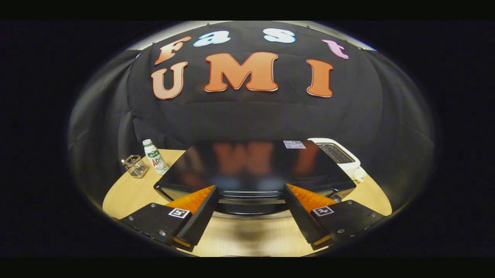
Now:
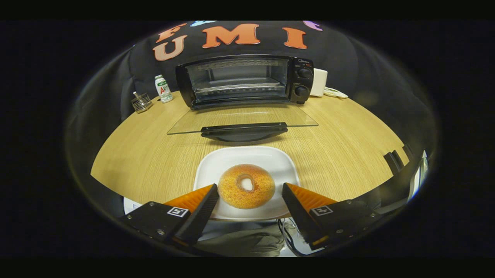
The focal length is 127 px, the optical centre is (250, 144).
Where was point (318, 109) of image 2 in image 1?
hidden
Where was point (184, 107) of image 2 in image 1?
hidden
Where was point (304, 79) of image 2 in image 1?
hidden
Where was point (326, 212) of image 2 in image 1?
on the gripper
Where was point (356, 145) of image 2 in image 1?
out of view
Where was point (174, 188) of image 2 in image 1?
out of view
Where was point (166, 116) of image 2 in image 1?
hidden
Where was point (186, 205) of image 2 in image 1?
on the gripper
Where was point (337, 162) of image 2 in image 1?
out of view
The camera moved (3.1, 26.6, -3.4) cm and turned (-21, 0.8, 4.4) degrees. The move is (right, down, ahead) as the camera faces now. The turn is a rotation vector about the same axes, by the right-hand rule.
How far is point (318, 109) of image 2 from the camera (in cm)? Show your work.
Same point in image 1: hidden, so can't triangulate
Depth by eye ~ 34.3 cm
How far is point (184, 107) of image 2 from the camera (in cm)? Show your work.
Same point in image 1: hidden, so can't triangulate
Depth by eye ~ 40.8 cm
